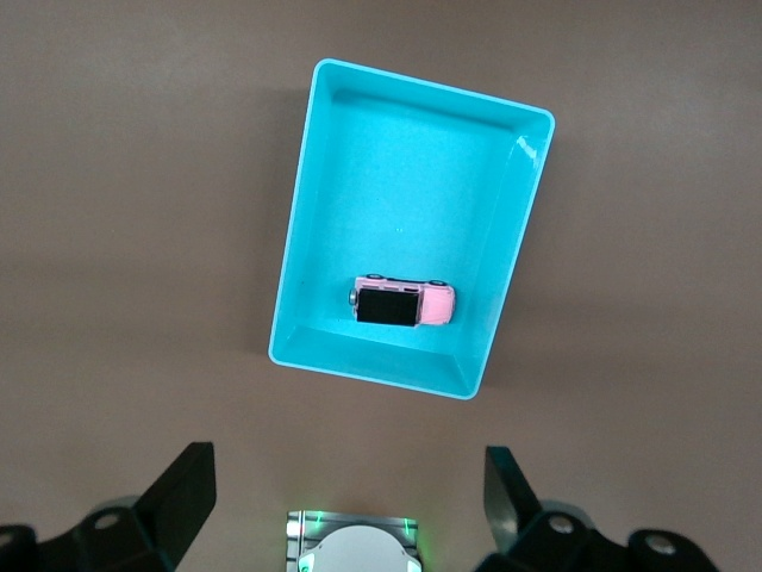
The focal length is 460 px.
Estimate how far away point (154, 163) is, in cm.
55.2
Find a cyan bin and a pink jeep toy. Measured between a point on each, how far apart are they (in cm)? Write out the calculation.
Cyan bin: pixel (305, 228), depth ≈ 53.4 cm
Pink jeep toy: pixel (405, 303), depth ≈ 53.8 cm
Difference in the image plane ≈ 14.5 cm
Depth difference = 53.8 - 53.4 = 0.4 cm
Straight-line distance = √(difference in the image plane² + depth difference²) = √(14.5² + 0.4²) = 14.5 cm
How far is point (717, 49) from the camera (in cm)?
52.4
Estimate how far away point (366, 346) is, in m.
0.58
